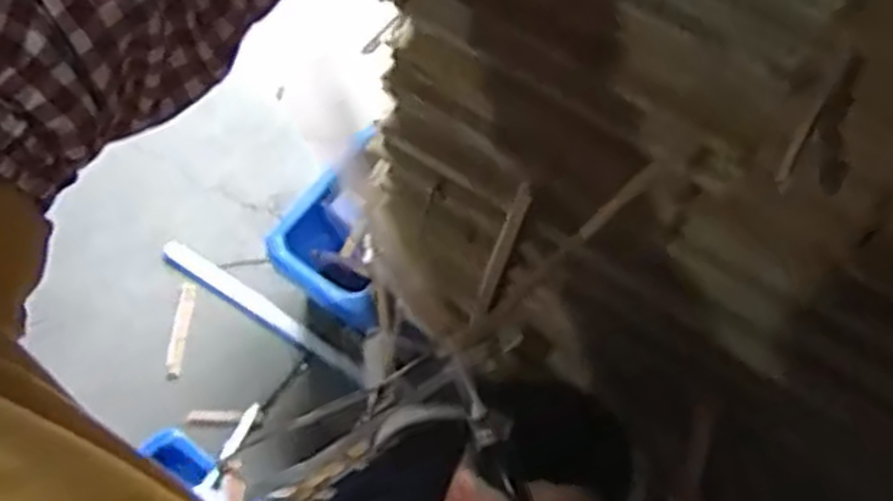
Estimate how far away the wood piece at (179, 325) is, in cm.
107.8
